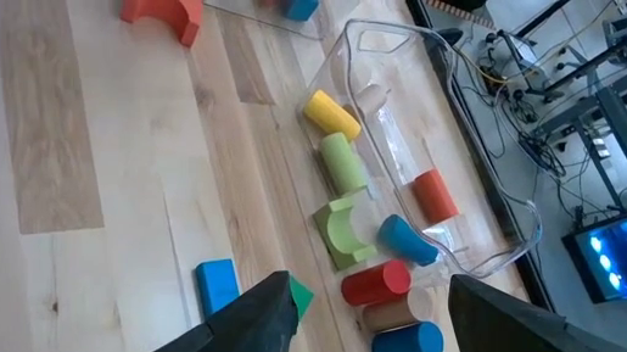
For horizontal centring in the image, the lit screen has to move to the left.
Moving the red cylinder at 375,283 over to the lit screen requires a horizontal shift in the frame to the right.
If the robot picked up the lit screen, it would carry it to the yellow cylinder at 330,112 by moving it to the left in the frame.
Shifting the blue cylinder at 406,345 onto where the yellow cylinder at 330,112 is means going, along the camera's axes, 0.06 m to the left, 0.21 m up and 0.07 m forward.
